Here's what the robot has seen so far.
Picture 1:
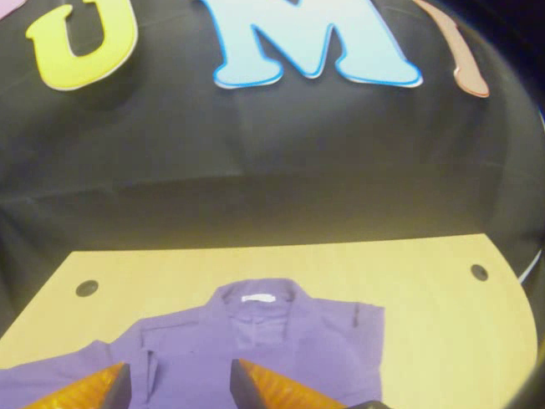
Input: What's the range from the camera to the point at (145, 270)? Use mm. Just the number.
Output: 497
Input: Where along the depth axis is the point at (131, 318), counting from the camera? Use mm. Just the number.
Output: 364
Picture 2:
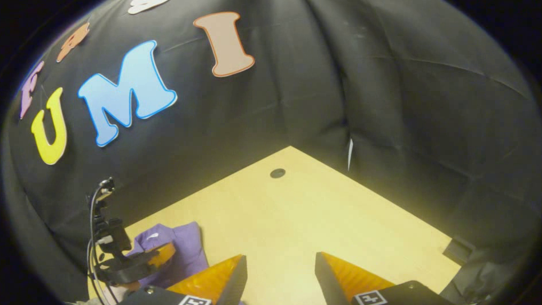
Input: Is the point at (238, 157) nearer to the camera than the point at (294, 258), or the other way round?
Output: point at (294, 258)
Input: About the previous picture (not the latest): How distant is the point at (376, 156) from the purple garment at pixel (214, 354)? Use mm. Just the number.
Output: 469
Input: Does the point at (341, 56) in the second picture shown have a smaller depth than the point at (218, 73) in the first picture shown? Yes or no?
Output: no
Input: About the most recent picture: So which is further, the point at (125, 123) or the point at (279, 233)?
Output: point at (125, 123)
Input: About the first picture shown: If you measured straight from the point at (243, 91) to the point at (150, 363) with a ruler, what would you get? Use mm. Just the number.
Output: 499
